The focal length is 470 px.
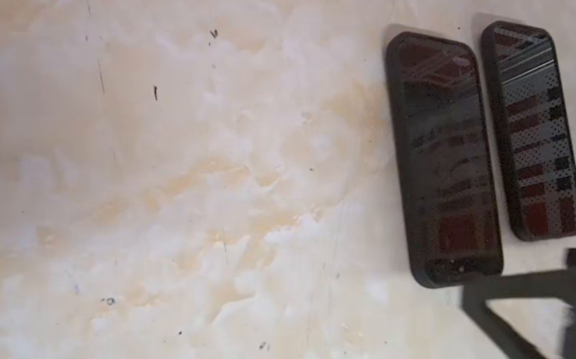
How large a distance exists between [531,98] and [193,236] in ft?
0.909

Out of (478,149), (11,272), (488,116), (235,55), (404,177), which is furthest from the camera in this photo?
(488,116)

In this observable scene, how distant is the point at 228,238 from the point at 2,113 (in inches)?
4.38

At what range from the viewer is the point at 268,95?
0.849ft

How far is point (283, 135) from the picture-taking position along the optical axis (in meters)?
0.258

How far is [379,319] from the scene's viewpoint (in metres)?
0.263

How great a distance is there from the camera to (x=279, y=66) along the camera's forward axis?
0.878 feet

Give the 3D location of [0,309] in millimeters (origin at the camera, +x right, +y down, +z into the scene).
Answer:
(-113, 48, 168)

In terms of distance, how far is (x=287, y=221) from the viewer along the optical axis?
246mm

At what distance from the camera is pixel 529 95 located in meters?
0.368

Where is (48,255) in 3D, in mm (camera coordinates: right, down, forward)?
(-100, 30, 182)

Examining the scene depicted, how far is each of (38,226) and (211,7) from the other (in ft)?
0.455

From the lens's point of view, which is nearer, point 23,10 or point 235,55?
point 23,10

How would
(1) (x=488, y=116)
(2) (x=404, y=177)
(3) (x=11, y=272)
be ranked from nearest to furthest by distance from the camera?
(3) (x=11, y=272)
(2) (x=404, y=177)
(1) (x=488, y=116)

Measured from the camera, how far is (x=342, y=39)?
299 mm

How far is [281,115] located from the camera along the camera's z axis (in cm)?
26.0

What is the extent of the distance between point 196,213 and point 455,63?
0.676 ft

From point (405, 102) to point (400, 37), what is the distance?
40 mm

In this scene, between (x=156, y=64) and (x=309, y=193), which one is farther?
(x=309, y=193)

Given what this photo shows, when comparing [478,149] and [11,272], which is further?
[478,149]

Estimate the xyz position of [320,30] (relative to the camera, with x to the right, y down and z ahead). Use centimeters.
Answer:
(1.7, -8.0, 29.1)

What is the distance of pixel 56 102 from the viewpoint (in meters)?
0.200

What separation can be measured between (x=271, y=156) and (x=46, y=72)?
0.114 meters
